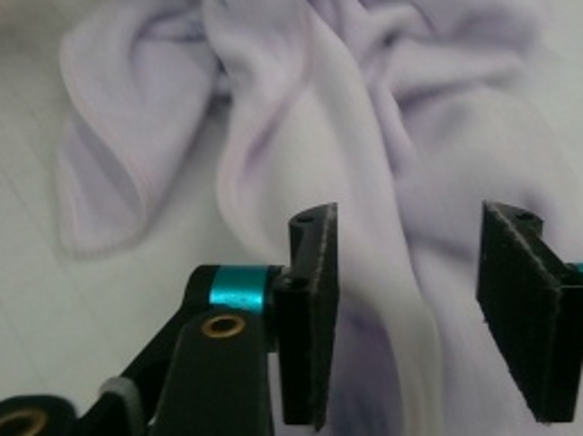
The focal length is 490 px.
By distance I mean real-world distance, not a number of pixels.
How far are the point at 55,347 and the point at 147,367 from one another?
0.132m

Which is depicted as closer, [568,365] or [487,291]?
[568,365]

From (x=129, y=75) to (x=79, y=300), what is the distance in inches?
4.22

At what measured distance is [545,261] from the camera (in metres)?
0.073

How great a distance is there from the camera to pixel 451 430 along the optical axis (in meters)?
0.141

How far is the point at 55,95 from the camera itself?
27.3 centimetres

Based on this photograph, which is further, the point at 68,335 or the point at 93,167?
the point at 93,167

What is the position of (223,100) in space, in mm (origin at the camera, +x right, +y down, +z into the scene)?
(-32, -58, 250)

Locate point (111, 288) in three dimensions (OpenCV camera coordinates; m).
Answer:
(-0.068, 0.027, 0.197)

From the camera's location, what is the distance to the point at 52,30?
312 millimetres

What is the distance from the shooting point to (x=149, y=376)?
70mm

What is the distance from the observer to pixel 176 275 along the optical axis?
19.8 cm

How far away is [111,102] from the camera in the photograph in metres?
0.232

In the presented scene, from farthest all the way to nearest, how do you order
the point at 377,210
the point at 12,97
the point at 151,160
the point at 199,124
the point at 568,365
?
the point at 12,97
the point at 199,124
the point at 151,160
the point at 377,210
the point at 568,365

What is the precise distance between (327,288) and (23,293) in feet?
0.519

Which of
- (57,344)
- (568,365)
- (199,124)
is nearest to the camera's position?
(568,365)

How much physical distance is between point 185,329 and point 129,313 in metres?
0.129

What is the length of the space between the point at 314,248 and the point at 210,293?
0.018 m

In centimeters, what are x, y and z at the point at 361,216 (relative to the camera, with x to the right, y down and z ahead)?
(2.3, 0.0, 15.9)

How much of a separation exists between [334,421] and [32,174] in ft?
0.579

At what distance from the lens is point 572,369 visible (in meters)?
0.068

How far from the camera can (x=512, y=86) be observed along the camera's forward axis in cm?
24.9

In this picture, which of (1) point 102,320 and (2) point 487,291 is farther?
(1) point 102,320
